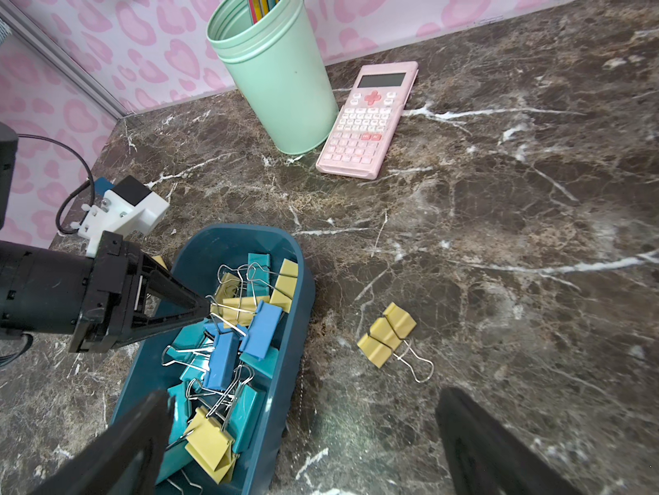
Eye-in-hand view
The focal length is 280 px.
- From this vantage point, how far off is the spot at 624,164? No need to be exact.
- 263 millimetres.
- From this vantage point, how far off is the spot at 328,166? No need to be exact.
- 348 millimetres.
- From this vantage point, how far off is the spot at 492,135? No need to be exact.
- 312 millimetres.
- From this vantage point, how far off is the spot at 183,331? No need to be exact.
- 300 millimetres.
- From this vantage point, how far off is the spot at 269,391? No need to be exact.
- 208 millimetres.
- From this vantage point, how far off is the spot at 488,324? No need to be exact.
- 246 millimetres.
- distance from camera to the spot at 563,36? No need to be exact.
- 333 millimetres.
